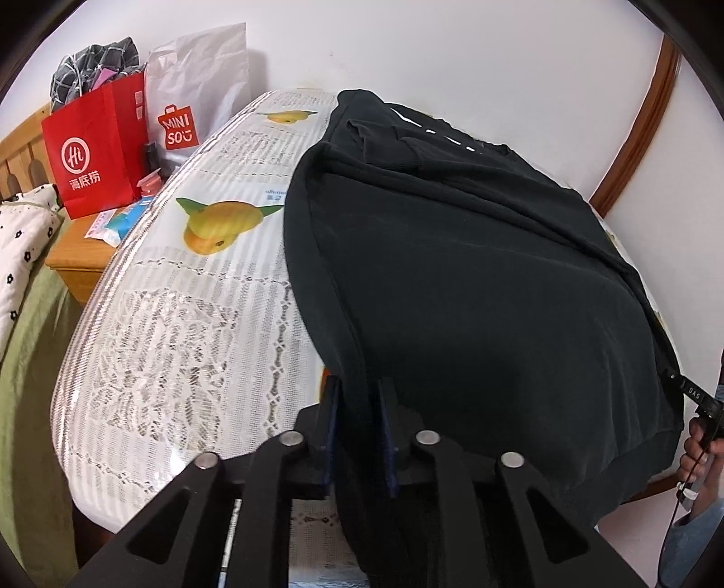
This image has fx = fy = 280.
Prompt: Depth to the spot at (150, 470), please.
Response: That's 0.081 m.

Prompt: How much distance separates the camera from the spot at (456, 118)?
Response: Somewhere near 0.503 m.

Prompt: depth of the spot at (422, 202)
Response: Roughly 0.225 m from the viewpoint.

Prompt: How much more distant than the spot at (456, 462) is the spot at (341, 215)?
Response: The gap is 0.130 m.

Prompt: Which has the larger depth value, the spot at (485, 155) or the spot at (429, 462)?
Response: I'd go with the spot at (485, 155).

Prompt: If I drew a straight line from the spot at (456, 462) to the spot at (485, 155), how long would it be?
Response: I'd say 0.412 m.

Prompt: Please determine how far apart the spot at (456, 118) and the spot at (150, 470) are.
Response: Best guess: 0.744 m.

